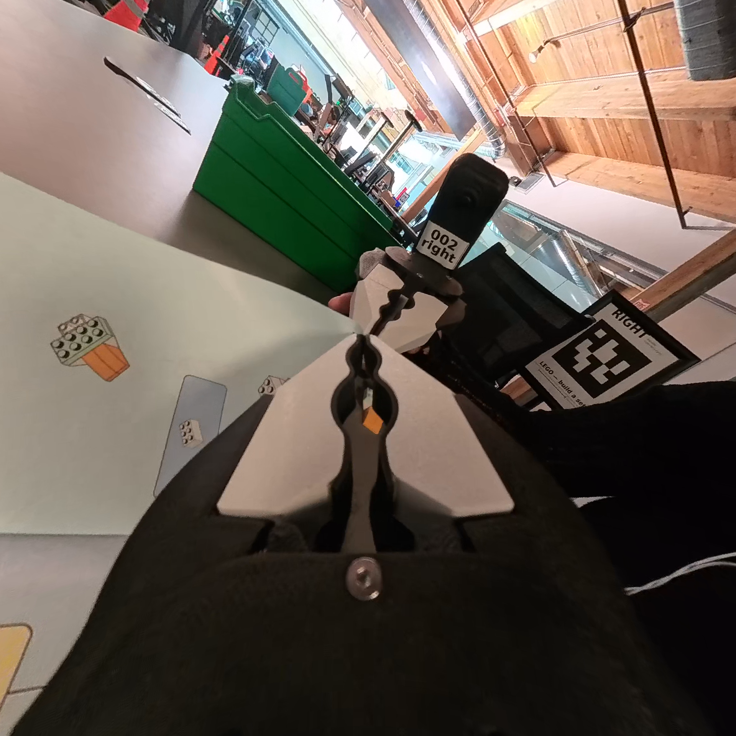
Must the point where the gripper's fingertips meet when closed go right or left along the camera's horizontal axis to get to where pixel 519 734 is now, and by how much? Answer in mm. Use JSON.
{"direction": "right", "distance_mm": 18}

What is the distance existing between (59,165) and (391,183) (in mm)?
5441

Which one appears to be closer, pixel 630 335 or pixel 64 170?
pixel 64 170

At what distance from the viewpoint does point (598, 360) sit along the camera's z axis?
2.663 ft

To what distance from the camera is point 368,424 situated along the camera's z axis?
0.253m

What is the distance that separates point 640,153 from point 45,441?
19.806ft

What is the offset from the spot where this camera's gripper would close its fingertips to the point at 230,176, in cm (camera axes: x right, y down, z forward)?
(-13.6, -17.2, 15.1)

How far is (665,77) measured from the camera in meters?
2.947

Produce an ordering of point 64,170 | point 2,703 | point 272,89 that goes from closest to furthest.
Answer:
point 2,703, point 64,170, point 272,89

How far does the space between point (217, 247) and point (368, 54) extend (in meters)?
6.737

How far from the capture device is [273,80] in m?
2.965

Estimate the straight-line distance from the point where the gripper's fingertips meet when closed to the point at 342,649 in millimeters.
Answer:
122

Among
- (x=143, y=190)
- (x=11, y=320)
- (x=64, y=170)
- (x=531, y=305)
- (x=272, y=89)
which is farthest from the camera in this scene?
(x=272, y=89)

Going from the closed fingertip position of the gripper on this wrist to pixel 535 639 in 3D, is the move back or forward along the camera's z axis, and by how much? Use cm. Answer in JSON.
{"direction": "back", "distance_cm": 10.8}

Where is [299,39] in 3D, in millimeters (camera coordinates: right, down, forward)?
(-997, -4812, 4526)

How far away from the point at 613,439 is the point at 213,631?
41.3 cm

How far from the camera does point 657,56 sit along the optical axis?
2953 millimetres

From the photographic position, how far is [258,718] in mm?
38

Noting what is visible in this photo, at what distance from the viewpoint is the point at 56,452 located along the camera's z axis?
3.88 inches

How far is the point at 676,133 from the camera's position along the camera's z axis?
11.024 feet

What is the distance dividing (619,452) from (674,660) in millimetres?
172

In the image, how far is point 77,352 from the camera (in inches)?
4.78

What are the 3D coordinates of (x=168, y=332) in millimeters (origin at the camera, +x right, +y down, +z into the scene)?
(-92, -16, 142)

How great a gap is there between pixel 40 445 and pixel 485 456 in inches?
5.23

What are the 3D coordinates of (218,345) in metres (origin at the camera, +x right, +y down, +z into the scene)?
(-0.072, -0.011, 0.149)

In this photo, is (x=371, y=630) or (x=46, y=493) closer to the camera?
(x=371, y=630)

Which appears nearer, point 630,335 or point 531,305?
point 630,335
